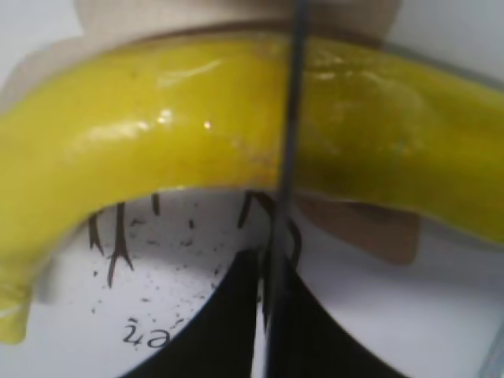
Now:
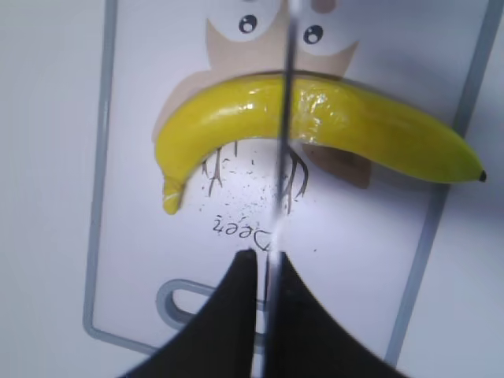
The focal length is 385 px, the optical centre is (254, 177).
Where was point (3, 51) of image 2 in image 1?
out of view
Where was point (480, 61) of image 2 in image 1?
out of view
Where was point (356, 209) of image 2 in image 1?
[391, 299]
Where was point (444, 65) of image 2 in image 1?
out of view
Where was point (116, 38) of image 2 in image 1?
out of view
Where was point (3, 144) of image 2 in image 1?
out of view
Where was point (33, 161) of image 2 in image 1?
out of view
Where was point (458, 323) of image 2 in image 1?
out of view
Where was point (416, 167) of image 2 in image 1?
out of view
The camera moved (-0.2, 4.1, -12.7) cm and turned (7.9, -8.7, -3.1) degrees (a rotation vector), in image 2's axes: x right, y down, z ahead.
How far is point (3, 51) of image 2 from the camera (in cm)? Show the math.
Same point in image 1: out of view, so can't triangulate
Estimated depth ~ 26.8 cm
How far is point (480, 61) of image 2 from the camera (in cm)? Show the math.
Same point in image 1: out of view, so can't triangulate
Estimated depth ~ 21.3 cm
